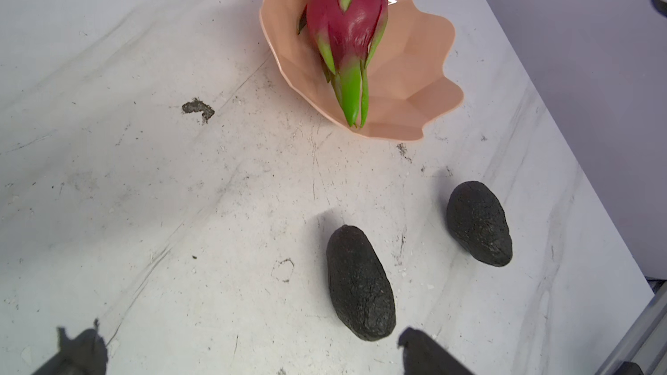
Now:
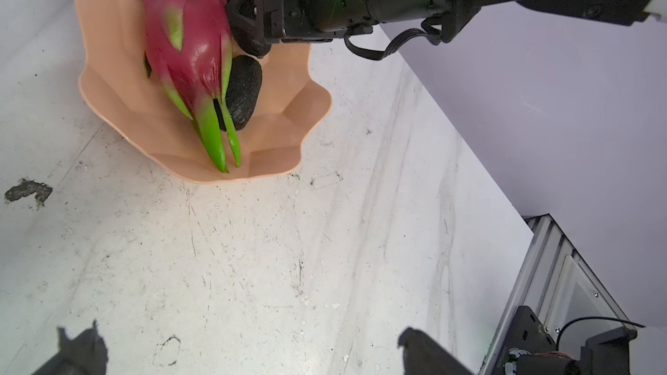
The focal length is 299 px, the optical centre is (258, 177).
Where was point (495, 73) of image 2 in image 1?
[642, 109]
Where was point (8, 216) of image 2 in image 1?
[182, 123]
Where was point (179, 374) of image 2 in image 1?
[290, 291]
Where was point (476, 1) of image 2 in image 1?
moved
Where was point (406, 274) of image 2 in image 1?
[504, 284]
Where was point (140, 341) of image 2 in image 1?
[263, 253]
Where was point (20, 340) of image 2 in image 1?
[180, 219]
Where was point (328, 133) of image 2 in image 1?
[444, 129]
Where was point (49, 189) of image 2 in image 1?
[212, 112]
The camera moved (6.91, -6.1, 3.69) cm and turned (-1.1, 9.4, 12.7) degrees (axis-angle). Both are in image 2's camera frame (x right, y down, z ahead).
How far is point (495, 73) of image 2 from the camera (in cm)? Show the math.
In image 1: (642, 109)
Lens distortion: small, but non-square pixels can throw off triangulation
Estimated depth ≈ 48.6 cm
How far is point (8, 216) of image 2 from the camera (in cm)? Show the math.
In image 1: (182, 123)
Lens distortion: small
With the camera's turn undone = (182, 123) rotated by (1.1, -9.4, -12.7) degrees = (115, 138)
Disparity in x = 115 − 8 = 107 px
Pixels from centre = 115 − 258 = -143 px
Depth = (focal length × move right − pixels from centre × move ahead) ÷ disparity = (299 × 6.91 − (-143) × 3.69) ÷ 107 = (2066.09 − (-527.67)) ÷ 107 = 2593.76 ÷ 107 = 24.2 cm
